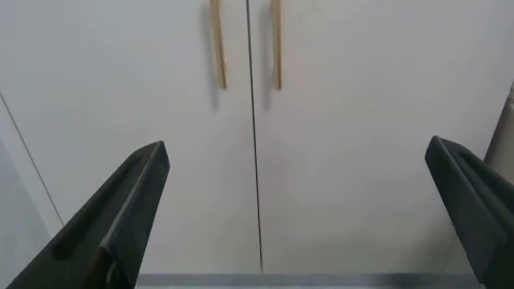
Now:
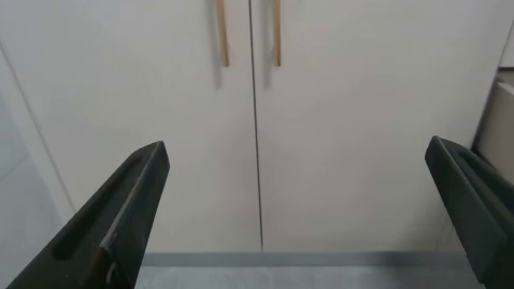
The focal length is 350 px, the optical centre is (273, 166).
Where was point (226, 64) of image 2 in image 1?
[223, 86]
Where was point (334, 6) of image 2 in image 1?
[338, 26]
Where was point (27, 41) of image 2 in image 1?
[13, 62]
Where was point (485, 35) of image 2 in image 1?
[497, 56]
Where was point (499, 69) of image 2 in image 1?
[513, 87]
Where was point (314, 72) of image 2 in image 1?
[316, 93]
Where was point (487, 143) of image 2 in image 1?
[497, 165]
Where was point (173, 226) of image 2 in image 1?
[169, 247]
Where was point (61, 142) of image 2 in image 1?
[52, 164]
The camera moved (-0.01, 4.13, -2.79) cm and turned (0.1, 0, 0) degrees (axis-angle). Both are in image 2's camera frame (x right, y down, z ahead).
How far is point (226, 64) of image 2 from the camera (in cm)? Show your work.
Same point in image 1: (223, 86)
Lens distortion: small
Corrected for the turn = (223, 86) rotated by (-0.1, 0, 0) degrees = (223, 87)
Disparity in y = 87 - 64 = 23 px
Pixels from centre = 87 - 166 = -79 px
Depth = (focal length * move down - pixels from centre * move ahead) / disparity = (350 * 4.13 - (-79) * (-2.79)) / 23 = (1445.5 - 220.41) / 23 = 1225.09 / 23 = 53.3 cm
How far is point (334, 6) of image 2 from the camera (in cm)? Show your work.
Same point in image 1: (338, 26)
Lens distortion: small
Corrected for the turn = (338, 26) rotated by (-0.1, 0, 0) degrees = (338, 27)
Disparity in y = 27 - 6 = 21 px
Pixels from centre = 27 - 166 = -139 px
Depth = (focal length * move down - pixels from centre * move ahead) / disparity = (350 * 4.13 - (-139) * (-2.79)) / 21 = (1445.5 - 387.81) / 21 = 1057.69 / 21 = 50.4 cm
